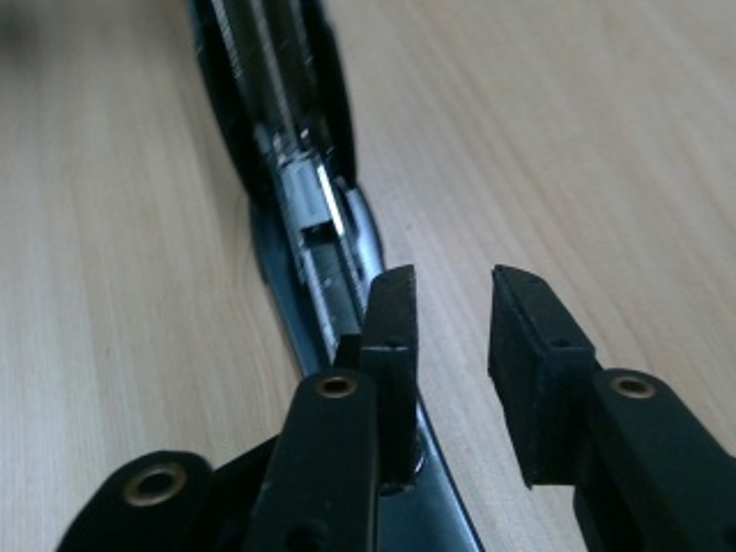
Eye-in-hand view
Prompt: I need to know: is the spot at pixel <180, 106> nearer the camera than the spot at pixel <495, 500> is? Reply YES or NO.
Response: NO

Prompt: Give me the range from the camera to the spot at pixel <576, 403>. (Unit: centimeters) Round it.
Response: The spot at pixel <576, 403> sits about 7 centimeters away.

Prompt: Work out how far the spot at pixel <493, 238> is from the camera's viewpoint. (Unit: centimeters) Round it.
Response: That's 23 centimeters.

Prompt: what depth is the spot at pixel <185, 35> at
(Unit: centimeters) Round it.
Response: Maybe 29 centimeters.

Prompt: From where the camera stands, is the spot at pixel <26, 226> or the spot at pixel <461, 387> closer?
Response: The spot at pixel <461, 387> is the nearer one.

